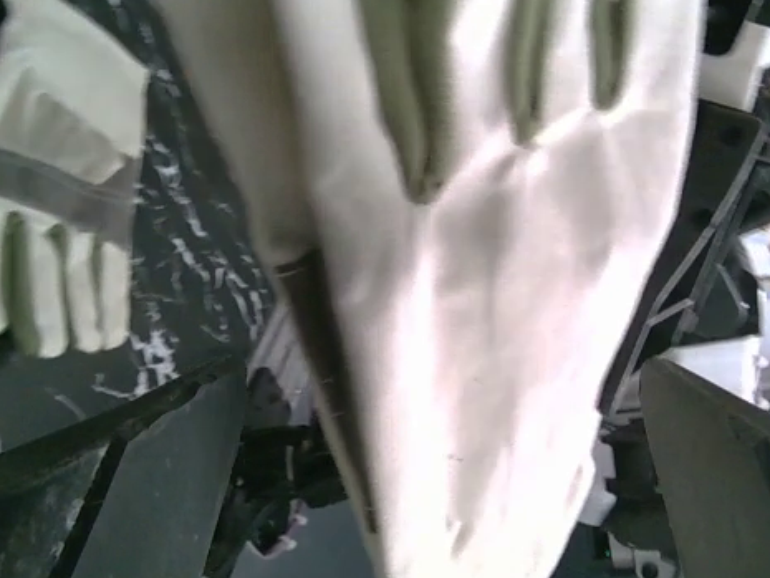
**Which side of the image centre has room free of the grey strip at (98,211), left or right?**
right

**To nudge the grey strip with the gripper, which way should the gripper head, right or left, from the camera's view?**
left

